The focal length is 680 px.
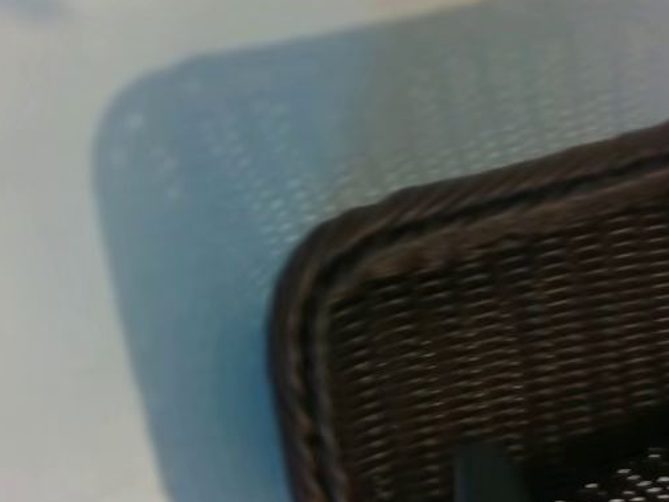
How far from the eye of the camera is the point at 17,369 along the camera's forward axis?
0.231 metres

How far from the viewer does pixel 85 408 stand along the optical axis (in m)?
0.243

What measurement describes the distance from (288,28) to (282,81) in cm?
1.9

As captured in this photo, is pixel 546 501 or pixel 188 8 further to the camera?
pixel 546 501

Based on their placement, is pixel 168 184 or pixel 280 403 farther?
pixel 168 184

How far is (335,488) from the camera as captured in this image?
0.639ft

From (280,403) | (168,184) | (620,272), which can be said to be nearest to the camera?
(280,403)

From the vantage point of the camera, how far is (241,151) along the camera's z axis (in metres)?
0.254

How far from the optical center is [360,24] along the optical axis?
26.7cm

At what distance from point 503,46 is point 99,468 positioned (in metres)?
0.235

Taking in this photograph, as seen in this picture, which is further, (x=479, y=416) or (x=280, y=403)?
(x=479, y=416)

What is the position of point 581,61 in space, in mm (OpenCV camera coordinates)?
(112, -86, 316)

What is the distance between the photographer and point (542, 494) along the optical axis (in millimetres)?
316

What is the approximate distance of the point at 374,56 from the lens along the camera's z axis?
272 mm

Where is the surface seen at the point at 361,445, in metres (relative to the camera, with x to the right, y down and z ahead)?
(0.011, 0.080, 0.280)

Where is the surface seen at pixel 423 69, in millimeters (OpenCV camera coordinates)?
(36, -74, 283)

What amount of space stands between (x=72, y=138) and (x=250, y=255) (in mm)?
76

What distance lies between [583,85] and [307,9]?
14.0cm

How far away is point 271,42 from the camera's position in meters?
0.252

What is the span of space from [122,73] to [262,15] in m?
0.055

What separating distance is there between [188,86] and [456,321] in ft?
0.468

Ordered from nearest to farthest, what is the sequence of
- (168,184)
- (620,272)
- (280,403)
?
(280,403) → (168,184) → (620,272)

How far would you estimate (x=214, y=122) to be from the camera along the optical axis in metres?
0.248
